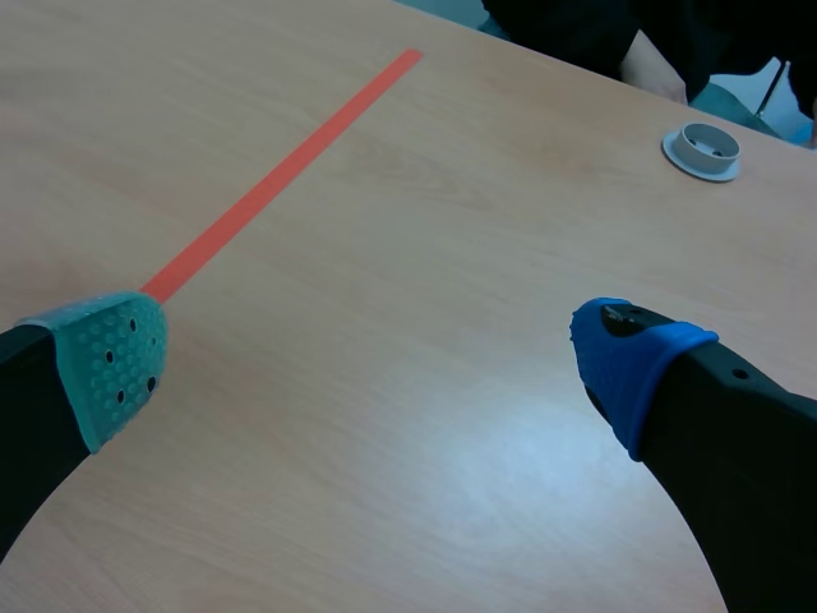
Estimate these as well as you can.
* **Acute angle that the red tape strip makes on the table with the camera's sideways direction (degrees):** 63
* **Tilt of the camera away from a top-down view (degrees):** 36
